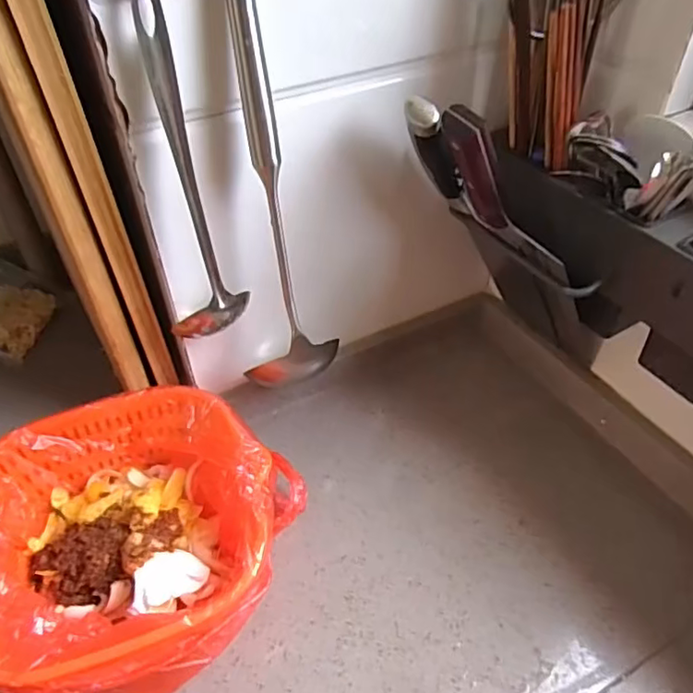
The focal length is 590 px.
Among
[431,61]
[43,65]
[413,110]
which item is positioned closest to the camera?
[43,65]

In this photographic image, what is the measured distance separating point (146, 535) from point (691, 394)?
0.446 metres

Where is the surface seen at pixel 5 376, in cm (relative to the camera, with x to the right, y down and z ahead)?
(-40.6, 3.5, 69.1)

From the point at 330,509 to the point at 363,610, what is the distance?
9.7 centimetres

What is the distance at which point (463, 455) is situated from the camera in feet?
1.929

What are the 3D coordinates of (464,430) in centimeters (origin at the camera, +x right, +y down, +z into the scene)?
(12.1, 8.7, 61.3)

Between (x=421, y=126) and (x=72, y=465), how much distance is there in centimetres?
42.0

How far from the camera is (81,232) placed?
17.87 inches

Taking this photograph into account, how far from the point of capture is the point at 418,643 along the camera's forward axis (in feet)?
1.496

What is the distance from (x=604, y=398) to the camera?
1.963 ft

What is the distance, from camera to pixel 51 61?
1.218 ft

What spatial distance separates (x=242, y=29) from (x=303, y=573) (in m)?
0.411

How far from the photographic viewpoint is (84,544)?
47.1 cm

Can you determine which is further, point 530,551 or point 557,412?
point 557,412

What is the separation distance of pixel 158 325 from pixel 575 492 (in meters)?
0.411

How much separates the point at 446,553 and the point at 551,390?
0.216 meters

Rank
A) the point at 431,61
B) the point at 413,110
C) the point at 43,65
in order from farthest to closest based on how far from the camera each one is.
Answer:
the point at 431,61 → the point at 413,110 → the point at 43,65

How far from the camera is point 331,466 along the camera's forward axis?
1.907ft

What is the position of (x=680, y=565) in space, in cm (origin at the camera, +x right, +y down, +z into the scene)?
(28.1, 18.5, 50.5)

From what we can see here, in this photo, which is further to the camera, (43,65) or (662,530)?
(662,530)

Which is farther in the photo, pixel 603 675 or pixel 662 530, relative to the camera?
pixel 662 530

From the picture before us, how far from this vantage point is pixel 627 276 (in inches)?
18.06

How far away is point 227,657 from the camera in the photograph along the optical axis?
448 mm
